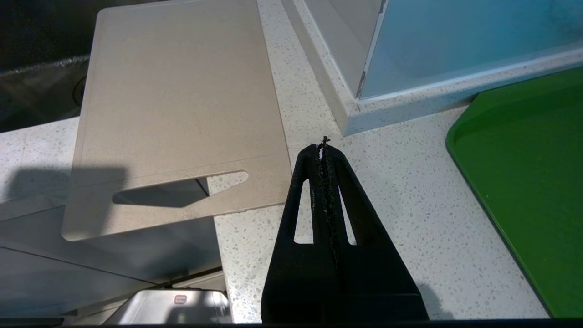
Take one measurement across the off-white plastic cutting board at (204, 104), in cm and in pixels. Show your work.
Actual size ≈ 26.6 cm
Edges: (79, 126), (274, 92)
Apparent size = √((274 − 79)² + (126 − 92)²) = 198 px
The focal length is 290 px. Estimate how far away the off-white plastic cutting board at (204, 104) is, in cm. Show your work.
Depth = focal length × actual size / apparent size = 290 × 26.6 / 198 = 39.0 cm
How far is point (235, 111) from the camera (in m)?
0.388
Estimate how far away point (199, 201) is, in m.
0.324
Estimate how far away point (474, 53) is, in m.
0.316
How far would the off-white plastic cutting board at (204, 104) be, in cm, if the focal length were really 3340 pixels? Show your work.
Depth = focal length × actual size / apparent size = 3340 × 26.6 / 198 = 448.7 cm
